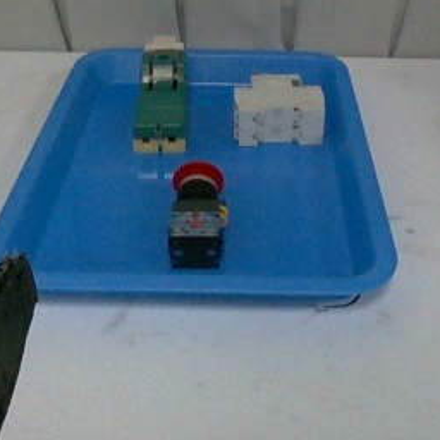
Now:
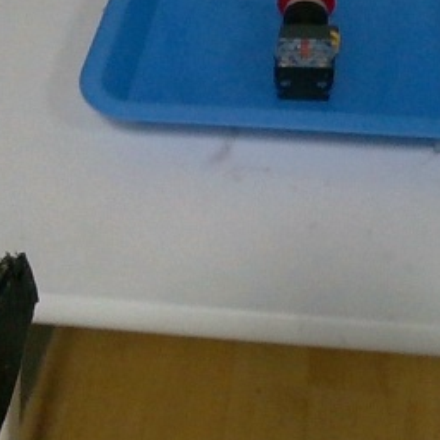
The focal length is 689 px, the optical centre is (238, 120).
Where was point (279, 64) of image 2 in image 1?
[172, 234]
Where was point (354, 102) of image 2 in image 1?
[242, 267]
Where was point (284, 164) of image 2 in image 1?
[176, 328]
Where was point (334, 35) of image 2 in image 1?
[222, 208]
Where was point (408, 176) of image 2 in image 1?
[291, 334]
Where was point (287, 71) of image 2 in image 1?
[180, 241]
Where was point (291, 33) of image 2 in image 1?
[183, 207]
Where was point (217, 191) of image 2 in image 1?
[111, 356]
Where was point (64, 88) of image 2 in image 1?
out of view
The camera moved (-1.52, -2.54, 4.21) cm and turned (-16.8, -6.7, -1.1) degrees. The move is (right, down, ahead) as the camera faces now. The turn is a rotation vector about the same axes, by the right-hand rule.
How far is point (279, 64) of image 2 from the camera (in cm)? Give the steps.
Same point in image 1: (172, 234)
Lens distortion: small
Corrected for the turn = (172, 234) rotated by (16.8, 6.7, 1.1) degrees = (253, 30)
Disparity in y = 30 - 64 = -34 px
Pixels from centre = 30 - 120 = -90 px
Depth = (focal length * move down - pixels from centre * move ahead) / disparity = (689 * (-2.54) - (-90) * 4.21) / (-34) = (-1750.06 - (-378.9)) / (-34) = -1371.16 / (-34) = 40.3 cm
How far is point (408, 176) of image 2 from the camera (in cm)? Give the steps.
Same point in image 1: (291, 334)
Lens distortion: small
Corrected for the turn = (291, 334) rotated by (16.8, 6.7, 1.1) degrees = (367, 129)
Disparity in y = 129 - 176 = -47 px
Pixels from centre = 129 - 120 = 9 px
Depth = (focal length * move down - pixels from centre * move ahead) / disparity = (689 * (-2.54) - 9 * 4.21) / (-47) = (-1750.06 - 37.89) / (-47) = -1787.95 / (-47) = 38.0 cm
